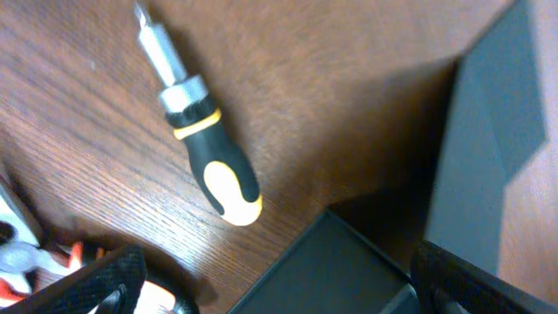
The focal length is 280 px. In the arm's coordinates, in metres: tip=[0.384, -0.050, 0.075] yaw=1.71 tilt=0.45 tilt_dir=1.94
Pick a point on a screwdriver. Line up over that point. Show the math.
Screwdriver: pixel (220, 164)
Going straight down, the gripper lands at: (230, 188)
Error right in the image ≈ -0.004 m
Error up in the image ≈ 0.014 m
Image right, in the arm's axes = (cos(yaw), sin(yaw)) = (cos(1.71), sin(1.71)) = (-0.139, 0.990)
Image up, in the arm's axes = (-sin(yaw), cos(yaw)) = (-0.990, -0.139)
Move = error right · image right + error up · image up = -0.004 · (-0.139, 0.990) + 0.014 · (-0.990, -0.139) = (-0.013, -0.006) m
Target = tip + move = (0.384, -0.050) + (-0.013, -0.006) = (0.371, -0.056) m
Length of the move = √((-0.013)² + (-0.006)²) = 0.014 m
Lined up before moving (within 0.02 m)? 0.014 < 0.02, so yes
